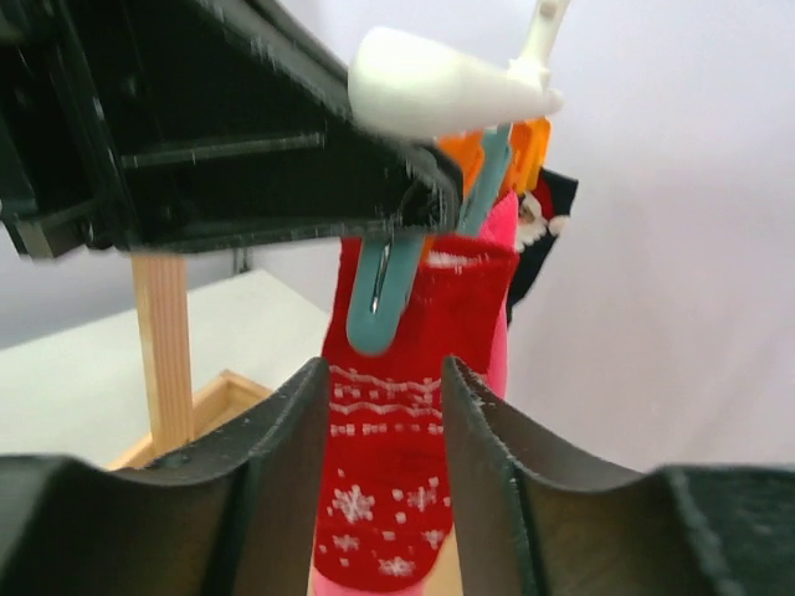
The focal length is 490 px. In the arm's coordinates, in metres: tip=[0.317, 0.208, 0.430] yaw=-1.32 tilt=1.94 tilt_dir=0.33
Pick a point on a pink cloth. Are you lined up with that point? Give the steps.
Pink cloth: pixel (503, 224)
Where the gripper would land, going straight down: (385, 368)
Error right in the image ≈ 0.074 m
Error up in the image ≈ 0.170 m
Image right, in the arm's axes = (cos(yaw), sin(yaw)) = (cos(-1.32), sin(-1.32)) = (0.248, -0.969)
Image up, in the arm's axes = (-sin(yaw), cos(yaw)) = (0.969, 0.248)
Move = error right × image right + error up × image up = 0.074 × (0.248, -0.969) + 0.170 × (0.969, 0.248) = (0.183, -0.030) m
Goal = tip + move = (0.317, 0.208) + (0.183, -0.030) = (0.500, 0.178) m
Length of the move = √(0.183² + (-0.030)²) = 0.185 m
Lined up (within 0.02 m)? 0.185 ≥ 0.02, so no
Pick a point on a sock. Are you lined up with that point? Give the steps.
Sock: pixel (385, 514)
Where the gripper would land, going straight down: (385, 368)
Error right in the image ≈ 0.025 m
Error up in the image ≈ 0.049 m (measured parallel to the ground, though from here the point appears below the landing spot)
Image right, in the arm's axes = (cos(yaw), sin(yaw)) = (cos(-1.32), sin(-1.32)) = (0.248, -0.969)
Image up, in the arm's axes = (-sin(yaw), cos(yaw)) = (0.969, 0.248)
Move = error right × image right + error up × image up = 0.025 × (0.248, -0.969) + 0.049 × (0.969, 0.248) = (0.054, -0.012) m
Goal = tip + move = (0.317, 0.208) + (0.054, -0.012) = (0.371, 0.196) m
Length of the move = √(0.054² + (-0.012)²) = 0.055 m
Lined up (within 0.02 m)? 0.055 ≥ 0.02, so no
